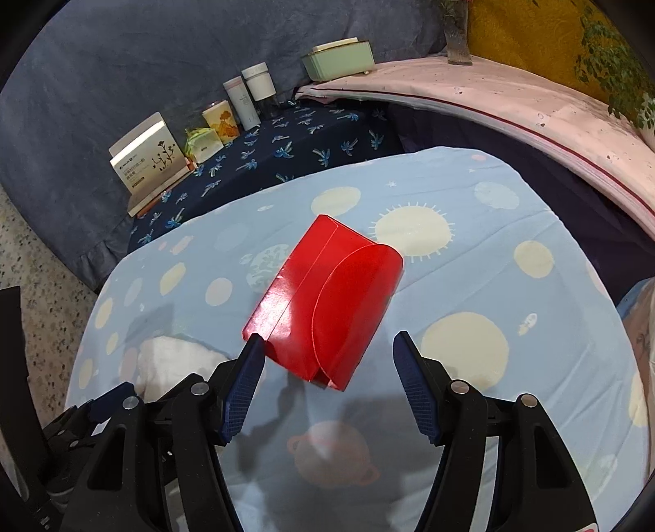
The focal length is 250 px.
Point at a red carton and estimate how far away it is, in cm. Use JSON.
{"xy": [319, 314], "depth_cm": 12.6}
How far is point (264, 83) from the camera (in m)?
0.610
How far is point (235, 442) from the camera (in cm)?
12.6
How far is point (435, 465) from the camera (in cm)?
9.2
